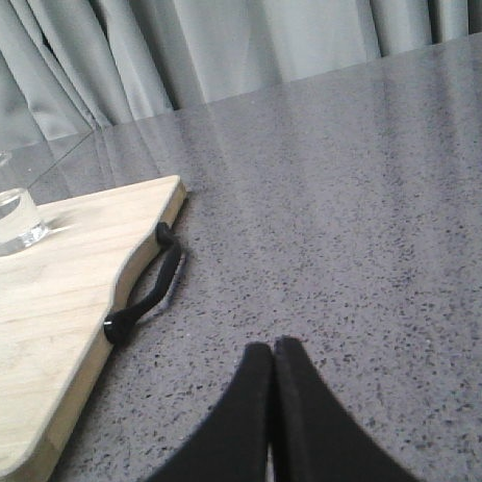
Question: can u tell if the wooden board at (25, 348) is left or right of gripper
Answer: left

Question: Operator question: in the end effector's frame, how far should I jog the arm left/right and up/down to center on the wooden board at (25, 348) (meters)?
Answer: left by 0.120 / down by 0.065

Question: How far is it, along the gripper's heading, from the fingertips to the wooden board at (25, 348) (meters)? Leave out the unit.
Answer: 0.115

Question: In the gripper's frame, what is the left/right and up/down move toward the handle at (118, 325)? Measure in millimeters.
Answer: left by 76 / down by 56

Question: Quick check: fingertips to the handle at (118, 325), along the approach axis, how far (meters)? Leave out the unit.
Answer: 0.121

